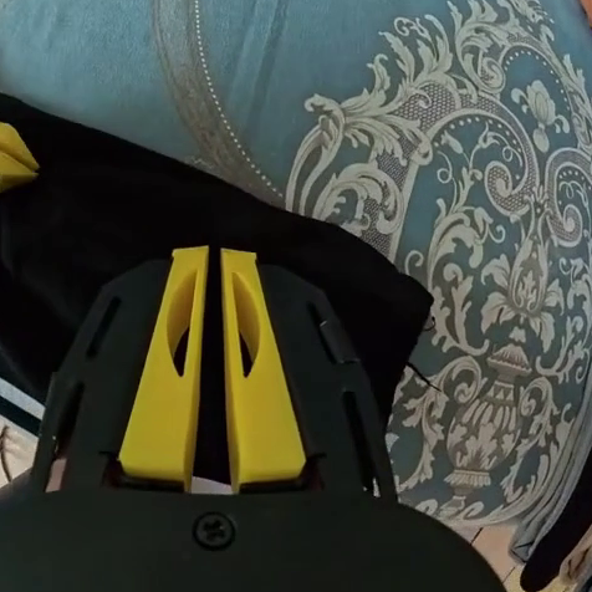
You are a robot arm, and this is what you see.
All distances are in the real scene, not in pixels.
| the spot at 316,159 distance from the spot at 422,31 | 17cm |
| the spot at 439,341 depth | 26cm |
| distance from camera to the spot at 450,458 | 26cm |
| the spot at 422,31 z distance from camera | 25cm |
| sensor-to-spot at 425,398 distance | 26cm |
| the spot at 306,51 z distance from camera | 23cm |
